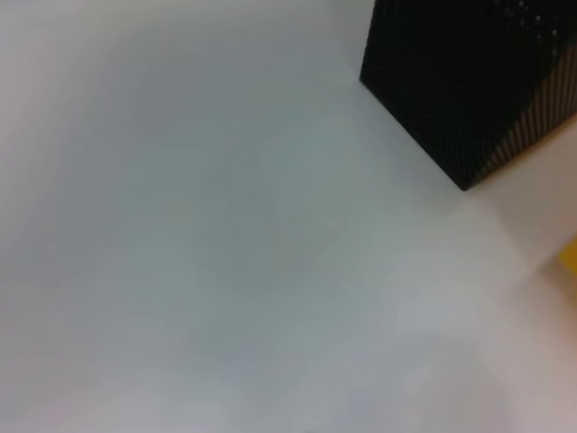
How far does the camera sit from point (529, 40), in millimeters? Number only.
169
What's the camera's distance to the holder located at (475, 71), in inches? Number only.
7.7
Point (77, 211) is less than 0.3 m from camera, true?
Yes.
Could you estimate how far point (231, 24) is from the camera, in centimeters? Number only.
27.7
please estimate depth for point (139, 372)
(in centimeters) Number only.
21.8
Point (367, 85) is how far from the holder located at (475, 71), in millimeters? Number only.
72
